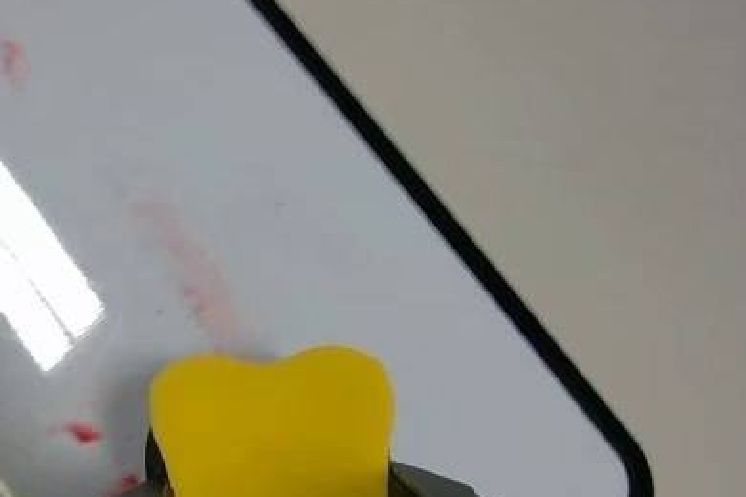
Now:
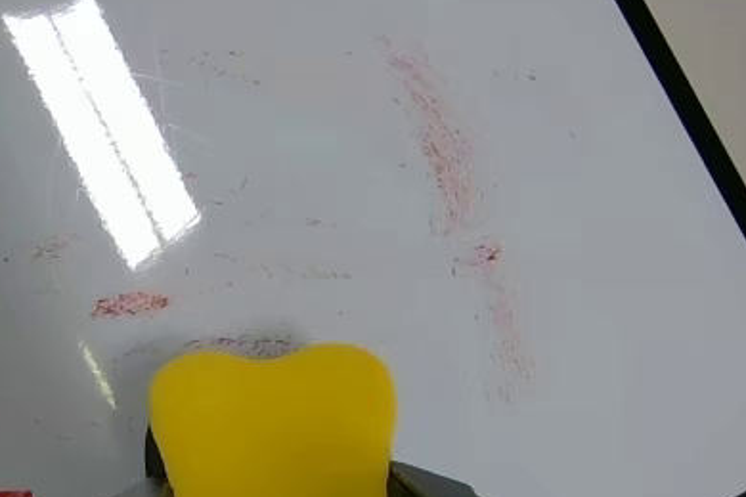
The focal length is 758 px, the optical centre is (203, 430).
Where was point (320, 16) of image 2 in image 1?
[69, 182]
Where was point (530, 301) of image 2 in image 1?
hidden
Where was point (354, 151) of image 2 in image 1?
[123, 301]
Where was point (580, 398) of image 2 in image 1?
out of view
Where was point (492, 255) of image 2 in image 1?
hidden
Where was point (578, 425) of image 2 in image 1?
out of view
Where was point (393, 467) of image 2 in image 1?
on the gripper
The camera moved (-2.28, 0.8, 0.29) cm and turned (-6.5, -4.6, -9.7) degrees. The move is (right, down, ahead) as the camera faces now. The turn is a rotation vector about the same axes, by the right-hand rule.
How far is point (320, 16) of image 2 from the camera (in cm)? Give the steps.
In image 1: (69, 182)
Lens distortion: small
With the camera's turn undone = (69, 182) rotated by (6.5, 4.6, 9.7) degrees = (179, 71)
Shift in x = 179 − 320 = -141 px
Pixels from centre = 179 − 203 = -24 px
Depth = (focal length × move right − pixels from centre × move ahead) ÷ shift = (758 × (-2.28) − (-24) × 0.29) ÷ (-141) = (-1728.24 − (-6.96)) ÷ (-141) = -1721.28 ÷ (-141) = 12.2 cm
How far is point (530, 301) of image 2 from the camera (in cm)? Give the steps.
In image 1: hidden, so can't triangulate
Depth ≈ 12.5 cm
